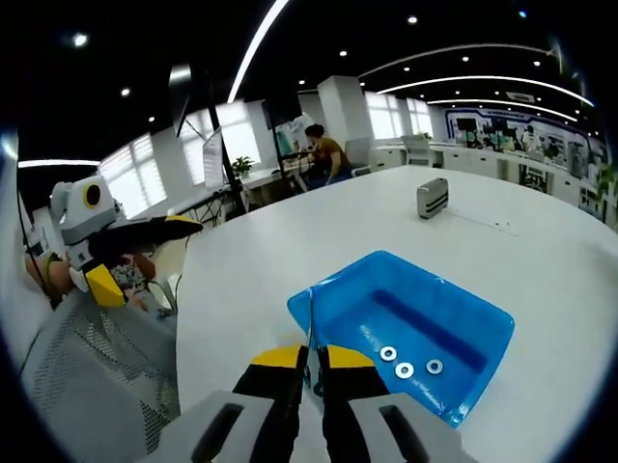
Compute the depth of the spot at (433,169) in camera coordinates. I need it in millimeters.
831 mm
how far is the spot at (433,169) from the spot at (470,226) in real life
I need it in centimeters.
68 cm
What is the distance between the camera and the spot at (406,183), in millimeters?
653 mm
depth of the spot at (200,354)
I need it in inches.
8 in
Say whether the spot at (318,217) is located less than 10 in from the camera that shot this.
No
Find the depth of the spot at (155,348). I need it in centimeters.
18 cm
